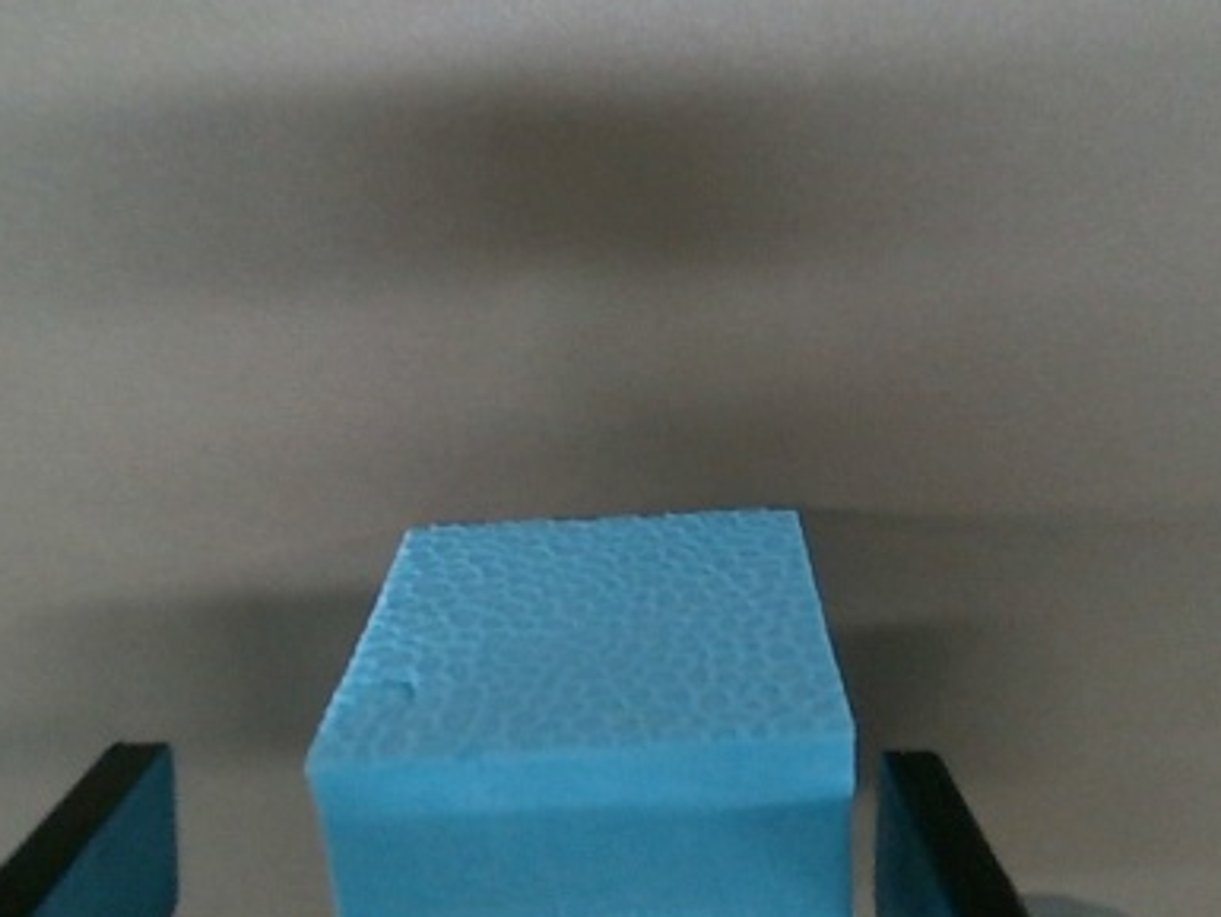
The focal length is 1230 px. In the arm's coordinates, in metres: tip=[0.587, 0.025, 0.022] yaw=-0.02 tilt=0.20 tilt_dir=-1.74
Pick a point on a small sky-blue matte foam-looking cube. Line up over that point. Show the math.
Small sky-blue matte foam-looking cube: at (585, 756)
Going straight down, the gripper lands at: (529, 776)
Gap right in the picture ≈ 0.009 m
Gap up in the picture ≈ 0.026 m
Picture right, in the arm's axes = (cos(yaw), sin(yaw)) = (cos(-0.02), sin(-0.02)) = (1.000, -0.020)
Picture up, in the arm's axes = (-sin(yaw), cos(yaw)) = (0.020, 1.000)
Move = gap right · picture right + gap up · picture up = 0.009 · (1.000, -0.020) + 0.026 · (0.020, 1.000) = (0.010, 0.026) m
Goal = tip + move = (0.587, 0.025) + (0.010, 0.026) = (0.597, 0.051) m
Distance to move = √(0.010² + 0.026²) = 0.028 m
Lined up already (within 0.02 m)? 0.028 ≥ 0.02, so no
